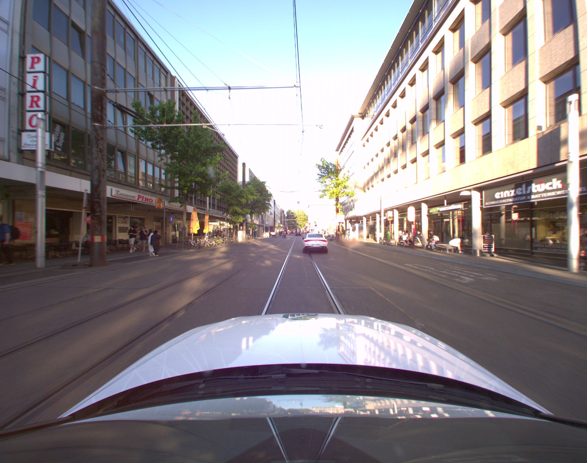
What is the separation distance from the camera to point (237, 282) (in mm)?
6690

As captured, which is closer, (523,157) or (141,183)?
(523,157)

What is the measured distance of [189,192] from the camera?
61.7 feet

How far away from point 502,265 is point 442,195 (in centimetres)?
812

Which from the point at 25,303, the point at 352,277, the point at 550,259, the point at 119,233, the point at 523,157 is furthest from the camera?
the point at 119,233

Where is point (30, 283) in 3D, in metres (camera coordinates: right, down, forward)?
(-7.63, 1.50, 6.27)

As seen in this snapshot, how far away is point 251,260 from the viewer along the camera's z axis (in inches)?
482

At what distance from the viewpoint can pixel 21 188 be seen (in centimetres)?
973

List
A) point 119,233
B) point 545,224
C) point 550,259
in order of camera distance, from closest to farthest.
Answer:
point 550,259, point 545,224, point 119,233

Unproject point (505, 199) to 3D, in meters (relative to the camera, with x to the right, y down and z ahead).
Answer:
(10.10, -1.47, 10.66)

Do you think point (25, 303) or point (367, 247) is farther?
point (367, 247)

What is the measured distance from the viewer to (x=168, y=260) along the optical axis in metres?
11.8

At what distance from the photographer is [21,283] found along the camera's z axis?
6.31 m

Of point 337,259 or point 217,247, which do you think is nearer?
point 337,259

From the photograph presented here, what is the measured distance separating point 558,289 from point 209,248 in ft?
66.4

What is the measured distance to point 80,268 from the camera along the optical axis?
8579 millimetres

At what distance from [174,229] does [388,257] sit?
82.6ft

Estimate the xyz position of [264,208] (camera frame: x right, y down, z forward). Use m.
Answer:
(-6.21, -4.08, 40.79)

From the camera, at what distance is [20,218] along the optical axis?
10.3 metres

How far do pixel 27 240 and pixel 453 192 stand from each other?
23512 mm

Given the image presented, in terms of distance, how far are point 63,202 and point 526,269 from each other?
2167 centimetres

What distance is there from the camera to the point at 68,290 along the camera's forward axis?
5656 millimetres

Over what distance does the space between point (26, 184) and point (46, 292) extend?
7.33 m
